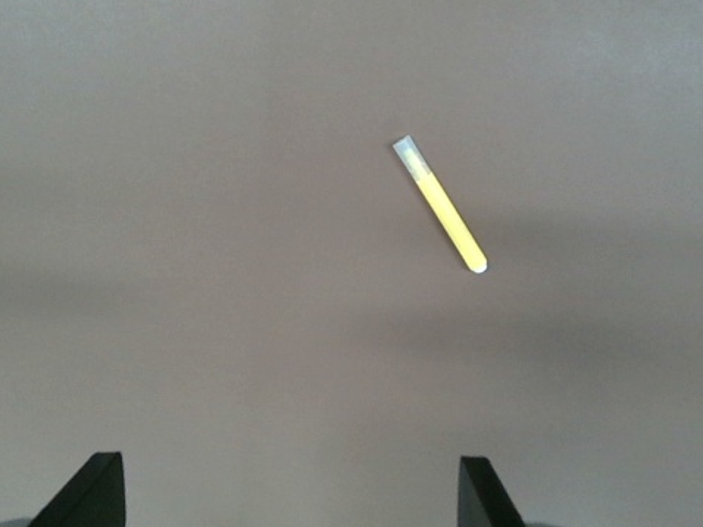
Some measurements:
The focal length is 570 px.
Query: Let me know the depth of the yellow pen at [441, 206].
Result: 473mm.
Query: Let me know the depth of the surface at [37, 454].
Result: 537mm.
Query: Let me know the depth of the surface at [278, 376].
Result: 523mm.
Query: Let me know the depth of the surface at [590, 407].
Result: 548mm.
